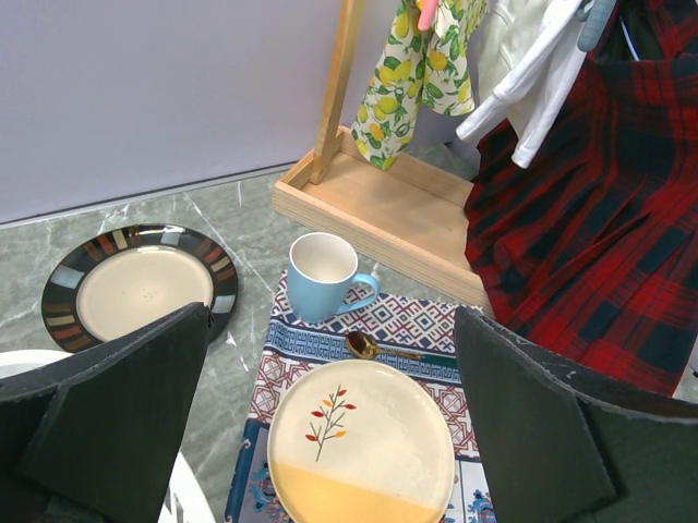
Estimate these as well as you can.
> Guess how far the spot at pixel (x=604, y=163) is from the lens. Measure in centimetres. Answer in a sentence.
It's about 46.9 cm away.
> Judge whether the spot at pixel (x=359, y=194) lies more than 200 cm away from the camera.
No
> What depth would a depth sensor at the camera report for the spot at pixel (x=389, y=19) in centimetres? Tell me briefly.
Roughly 68.9 cm from the viewpoint.
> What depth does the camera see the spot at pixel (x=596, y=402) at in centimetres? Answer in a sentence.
I'd estimate 6.8 cm.
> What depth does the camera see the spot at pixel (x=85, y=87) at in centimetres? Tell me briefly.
Close to 52.5 cm.
